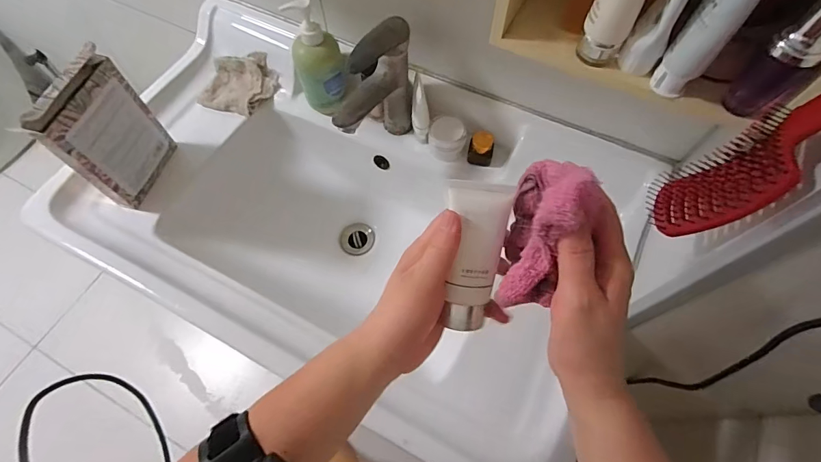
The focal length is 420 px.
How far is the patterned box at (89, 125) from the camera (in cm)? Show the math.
Edges: (51, 83), (158, 176)
Physical span ≈ 18.7 cm
Span in the image = √((158 − 51)² + (176 − 83)²) = 142 px
Depth = focal length × physical span ÷ span in the image = 420 × 18.7 ÷ 142 = 55.3 cm
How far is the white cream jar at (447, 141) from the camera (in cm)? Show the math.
Edges: (447, 115), (447, 161)
Physical span ≈ 7.1 cm
Span in the image = 161 − 115 = 46 px
Depth = focal length × physical span ÷ span in the image = 420 × 7.1 ÷ 46 = 64.8 cm
